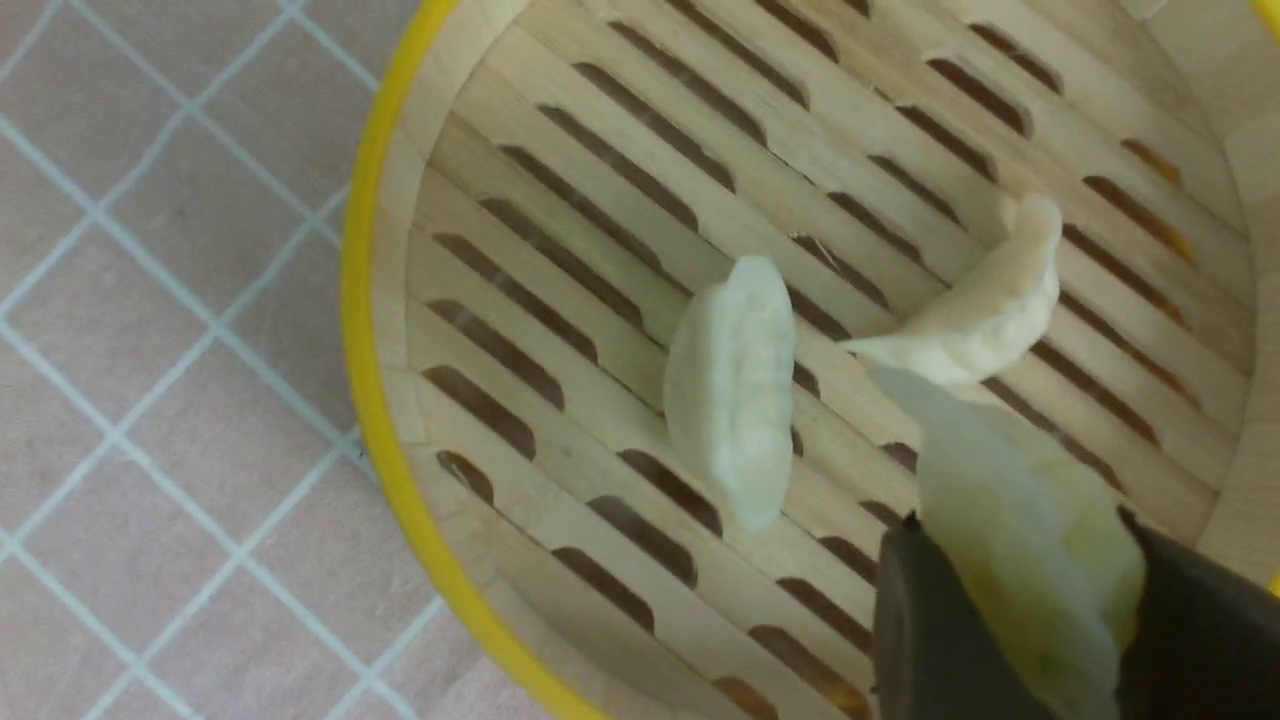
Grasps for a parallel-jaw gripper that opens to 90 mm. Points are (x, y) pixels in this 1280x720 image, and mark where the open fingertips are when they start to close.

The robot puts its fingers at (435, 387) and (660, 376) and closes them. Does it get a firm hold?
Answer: No

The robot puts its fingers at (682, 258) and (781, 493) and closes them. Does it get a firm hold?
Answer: No

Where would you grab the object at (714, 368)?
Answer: [[623, 393], [835, 399]]

